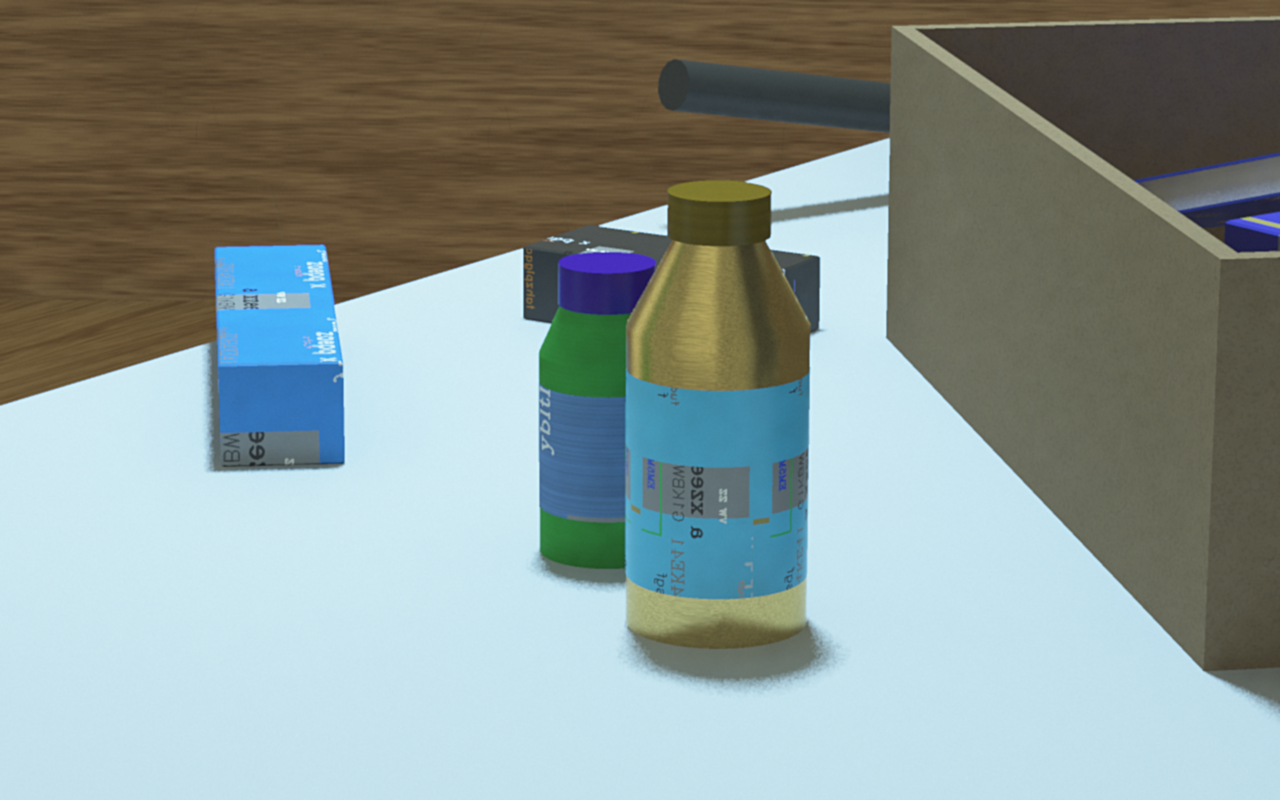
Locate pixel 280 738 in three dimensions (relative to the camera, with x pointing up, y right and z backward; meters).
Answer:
(-0.091, -0.097, -1.055)

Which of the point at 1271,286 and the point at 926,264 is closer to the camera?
the point at 1271,286

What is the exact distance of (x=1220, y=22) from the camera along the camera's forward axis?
4.842 feet

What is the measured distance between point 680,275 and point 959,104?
0.277 meters

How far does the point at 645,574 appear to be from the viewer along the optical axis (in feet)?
3.723

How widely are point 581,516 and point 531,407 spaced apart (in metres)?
0.194

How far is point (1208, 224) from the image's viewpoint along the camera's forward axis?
55.38 inches

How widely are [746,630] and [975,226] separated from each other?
0.267m

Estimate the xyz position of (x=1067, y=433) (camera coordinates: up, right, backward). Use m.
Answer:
(-0.011, 0.136, -1.244)

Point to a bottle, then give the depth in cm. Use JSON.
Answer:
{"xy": [717, 431], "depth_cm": 111.3}

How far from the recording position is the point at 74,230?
5.088 m

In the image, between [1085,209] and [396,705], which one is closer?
[396,705]

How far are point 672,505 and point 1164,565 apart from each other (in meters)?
0.147

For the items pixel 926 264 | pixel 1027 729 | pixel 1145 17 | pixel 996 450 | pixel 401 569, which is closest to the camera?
pixel 1027 729

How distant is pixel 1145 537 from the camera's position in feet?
3.816

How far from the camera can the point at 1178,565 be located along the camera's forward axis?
3.712ft

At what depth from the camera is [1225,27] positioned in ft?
4.845

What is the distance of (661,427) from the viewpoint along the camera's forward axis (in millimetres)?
1119
